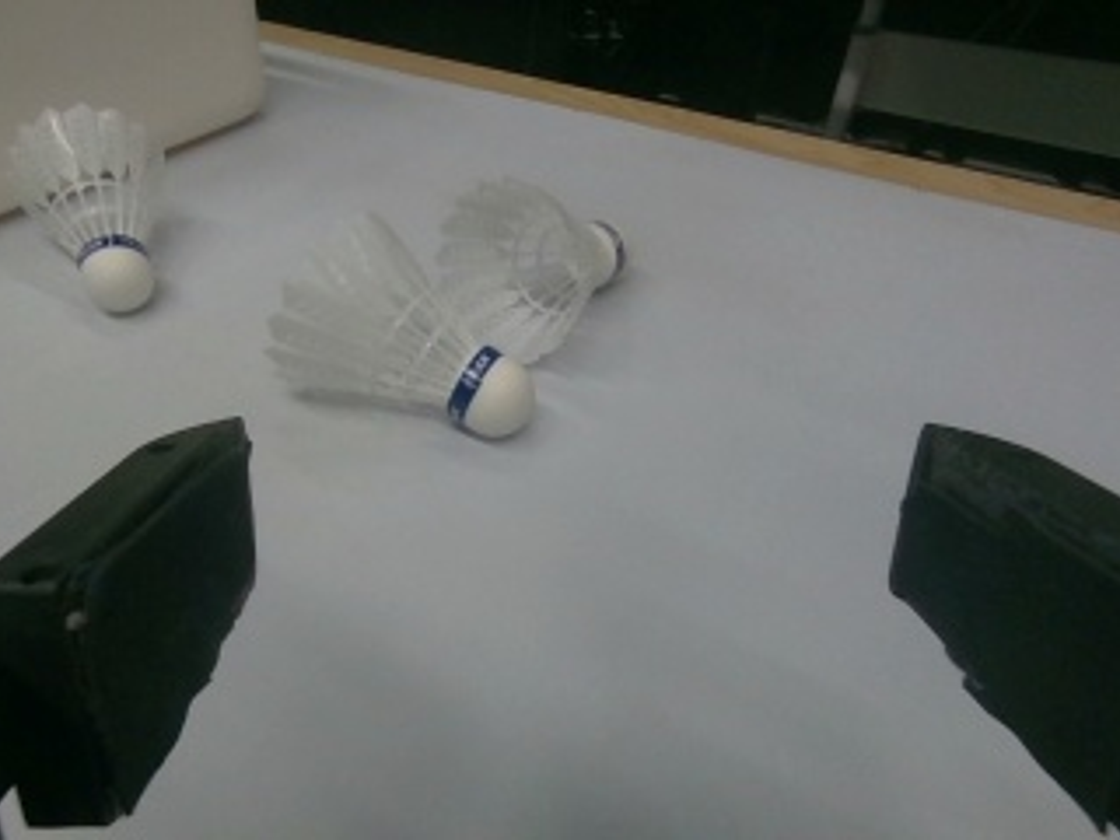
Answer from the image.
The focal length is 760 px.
Prompt: In the real world, how wide is the white shuttlecock near column 85, row 166? No need to be exact. Tell me briefly.
Response: Probably around 6 centimeters.

Prompt: Estimate depth: the white shuttlecock near column 85, row 166. No need to be exact. Tell me briefly.
Response: Roughly 30 centimeters.

